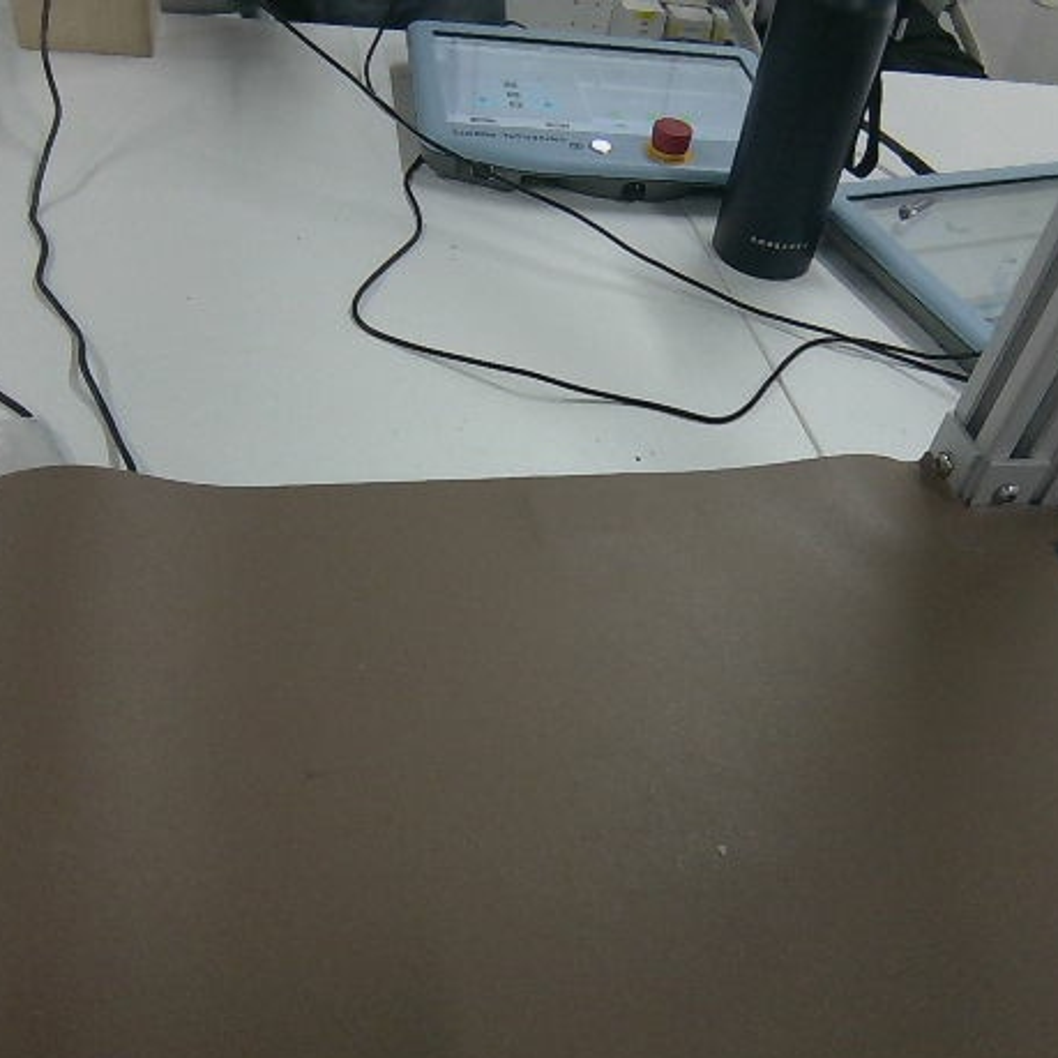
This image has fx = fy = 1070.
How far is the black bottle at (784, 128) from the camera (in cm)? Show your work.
Physical size ≈ 7.0 cm
Opposite edges: (745, 118), (852, 146)
Size in pixels = sqrt((852 - 745)^2 + (146 - 118)^2) = 111 px
Depth = focal length * physical size / size in pixels = 1070 * 7.0 / 111 = 67.5 cm
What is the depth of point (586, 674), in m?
0.33
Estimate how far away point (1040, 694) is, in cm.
36.0
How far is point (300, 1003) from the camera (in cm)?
25.2
